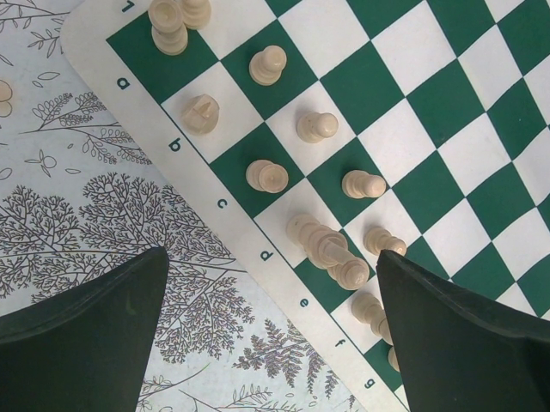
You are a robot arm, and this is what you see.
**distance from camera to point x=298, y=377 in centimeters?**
21.9

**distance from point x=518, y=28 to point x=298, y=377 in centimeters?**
24.8

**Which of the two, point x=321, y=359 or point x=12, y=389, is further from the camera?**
point x=321, y=359

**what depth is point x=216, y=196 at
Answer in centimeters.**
19.4

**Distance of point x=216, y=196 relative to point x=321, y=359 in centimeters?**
11.7

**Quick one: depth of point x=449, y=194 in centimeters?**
22.4

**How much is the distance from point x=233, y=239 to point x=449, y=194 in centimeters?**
13.4

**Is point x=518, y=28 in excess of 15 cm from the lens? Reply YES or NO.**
YES

